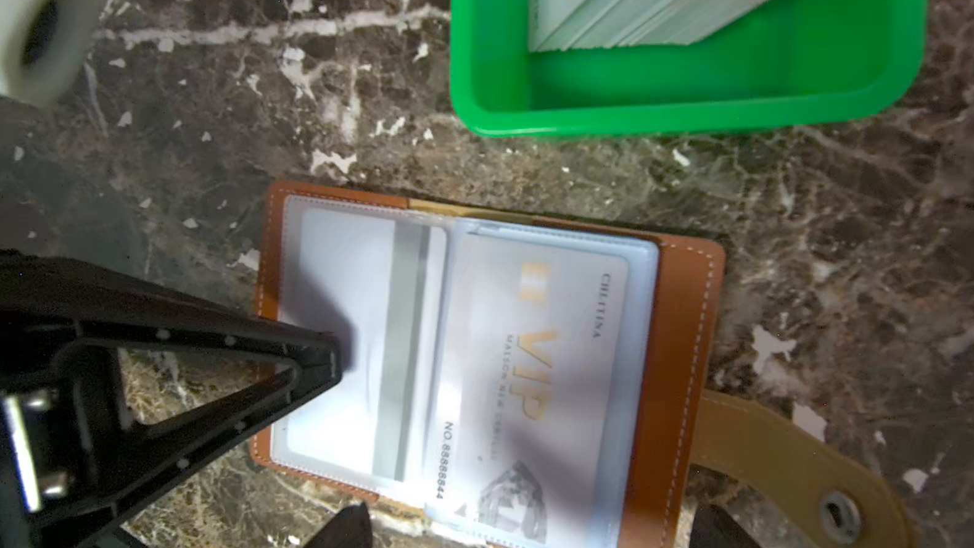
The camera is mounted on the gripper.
right of the claw: the bright green plastic tray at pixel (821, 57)? Yes or no? -> yes
what sideways move puts the gripper in line with the card holder at pixel (689, 260)? Measure in centimeters. Tell me briefly. -> Best guess: 4.8 centimeters right.
After going 9 centimeters forward, am I still short of the bright green plastic tray? Yes or no? -> no
In image space from the wrist cam, does the gripper go up or down toward the card holder at pixel (689, 260)? Answer in a sentence. -> Go up.
Estimate the distance between the camera and the card holder at pixel (689, 260). Measure in centimeters. Tell me briefly. -> Roughly 11.8 centimeters.
